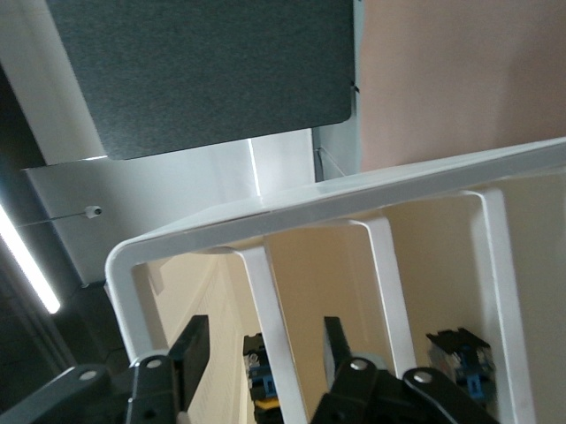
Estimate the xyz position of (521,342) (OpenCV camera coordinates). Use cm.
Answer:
(13.7, 7.4, 19.8)

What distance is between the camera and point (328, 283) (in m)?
0.214

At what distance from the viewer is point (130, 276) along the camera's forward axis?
0.163 meters

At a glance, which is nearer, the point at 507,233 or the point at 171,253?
the point at 171,253

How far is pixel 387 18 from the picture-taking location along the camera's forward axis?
0.460 meters

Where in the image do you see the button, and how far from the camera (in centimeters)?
(262, 379), 23.2 centimeters

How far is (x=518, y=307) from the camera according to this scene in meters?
0.195

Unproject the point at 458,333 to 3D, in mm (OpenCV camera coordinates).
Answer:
(123, 84, 243)

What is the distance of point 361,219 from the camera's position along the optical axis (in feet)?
0.589

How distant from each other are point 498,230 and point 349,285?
0.296 feet

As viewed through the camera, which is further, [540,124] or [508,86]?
[508,86]

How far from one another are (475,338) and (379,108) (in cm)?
40.0

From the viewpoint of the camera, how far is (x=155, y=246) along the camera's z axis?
165 mm

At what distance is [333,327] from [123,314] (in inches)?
3.95

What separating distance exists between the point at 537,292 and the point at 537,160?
99mm

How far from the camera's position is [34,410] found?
92mm

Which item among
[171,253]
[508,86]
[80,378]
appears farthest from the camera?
[508,86]

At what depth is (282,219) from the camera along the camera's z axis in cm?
16.9
